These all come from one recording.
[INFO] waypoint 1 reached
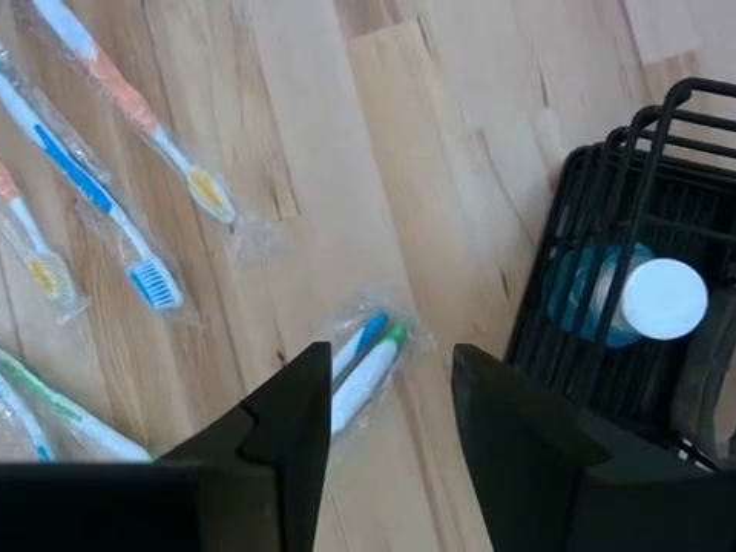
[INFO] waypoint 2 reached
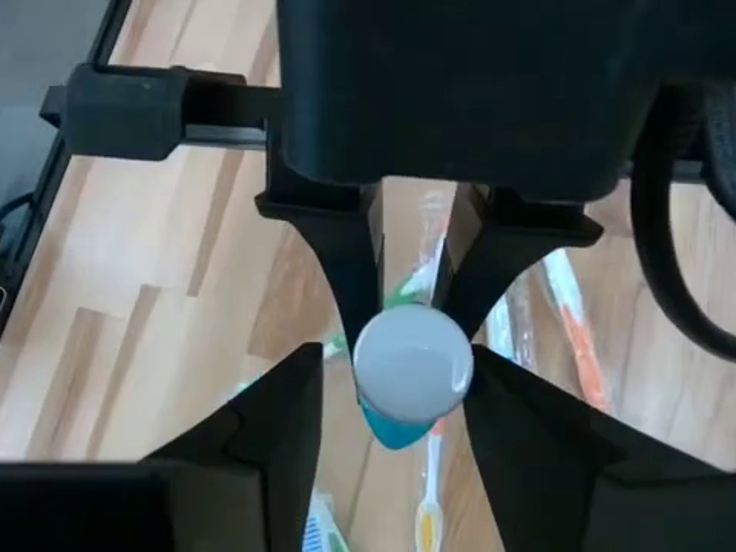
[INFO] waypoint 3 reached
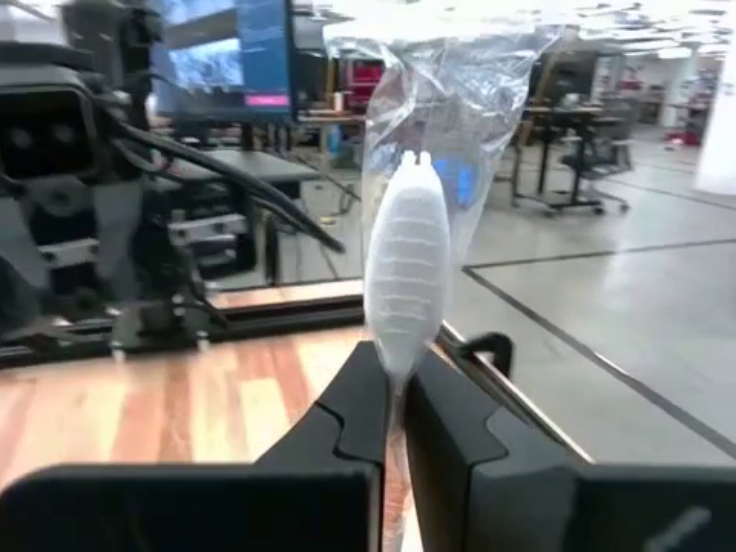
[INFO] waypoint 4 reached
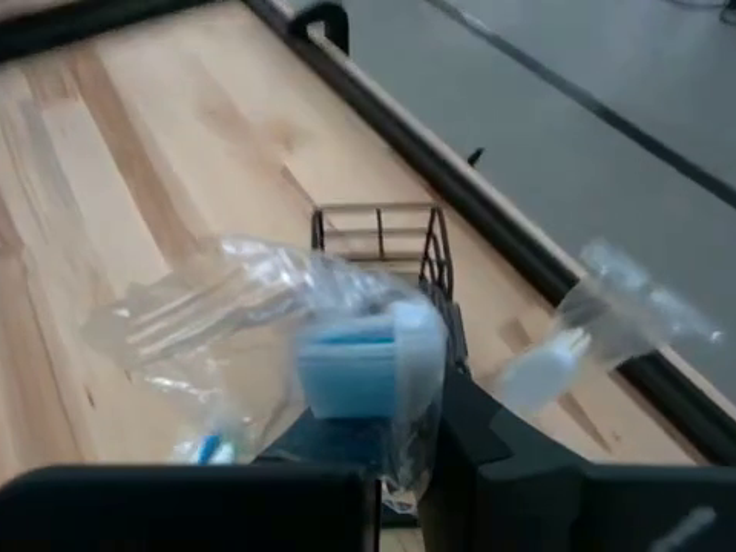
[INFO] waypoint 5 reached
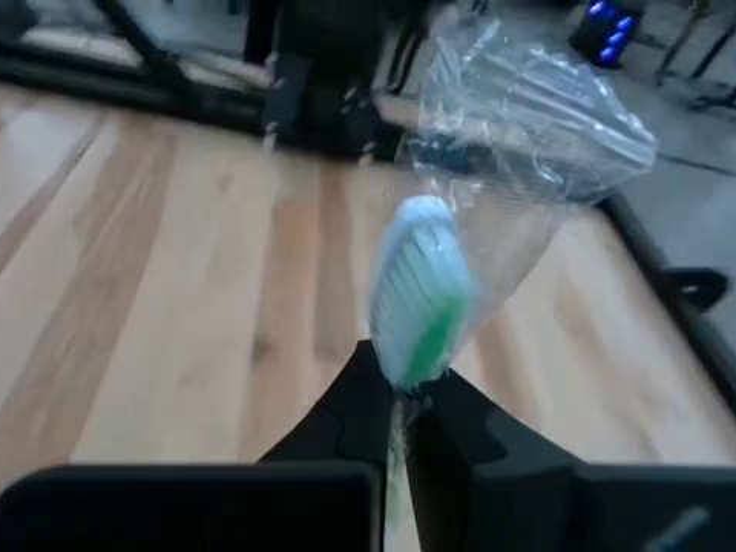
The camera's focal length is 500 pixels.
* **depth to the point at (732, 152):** 370.9 cm.
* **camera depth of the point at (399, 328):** 8.7 cm.
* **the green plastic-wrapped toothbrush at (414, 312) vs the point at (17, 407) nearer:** The green plastic-wrapped toothbrush at (414, 312).
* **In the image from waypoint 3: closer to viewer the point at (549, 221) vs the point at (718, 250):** The point at (718, 250).
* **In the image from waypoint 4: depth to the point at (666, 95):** 197.2 cm.
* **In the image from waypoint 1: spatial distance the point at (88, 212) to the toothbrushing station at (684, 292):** 27.4 cm.
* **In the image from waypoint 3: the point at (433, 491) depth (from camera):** 7.5 cm.
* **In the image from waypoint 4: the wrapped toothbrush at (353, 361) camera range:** 7.6 cm.
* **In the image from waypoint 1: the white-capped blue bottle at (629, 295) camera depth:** 14.2 cm.
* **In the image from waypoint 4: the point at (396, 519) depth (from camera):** 27.0 cm.
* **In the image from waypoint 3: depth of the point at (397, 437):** 9.4 cm.
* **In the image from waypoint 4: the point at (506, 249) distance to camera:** 39.0 cm.
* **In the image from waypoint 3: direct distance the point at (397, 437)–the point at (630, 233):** 469.7 cm.
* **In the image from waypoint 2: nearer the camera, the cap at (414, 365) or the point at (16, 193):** The cap at (414, 365).
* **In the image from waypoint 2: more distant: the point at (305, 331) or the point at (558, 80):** The point at (305, 331).
